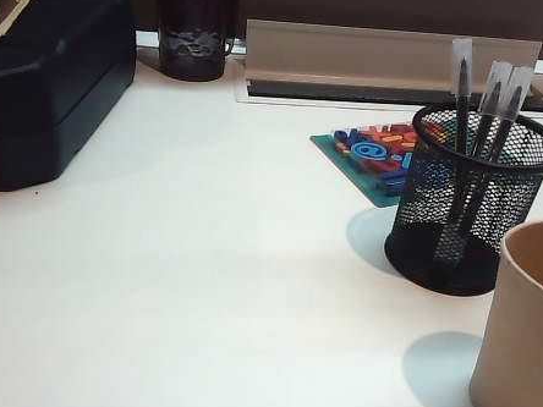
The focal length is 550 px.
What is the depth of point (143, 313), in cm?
32.3
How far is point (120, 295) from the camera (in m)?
0.33
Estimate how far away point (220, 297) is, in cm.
34.1
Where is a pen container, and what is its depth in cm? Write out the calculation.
Position in the image: (462, 201)
Opposite edges: (404, 187), (526, 214)
Size in pixels = √((526 - 404)² + (214 - 187)²) = 125 px
Physical size ≈ 7.5 cm
Distance from the camera = focal length · physical size / size in pixels = 550 · 7.5 / 125 = 33.0 cm
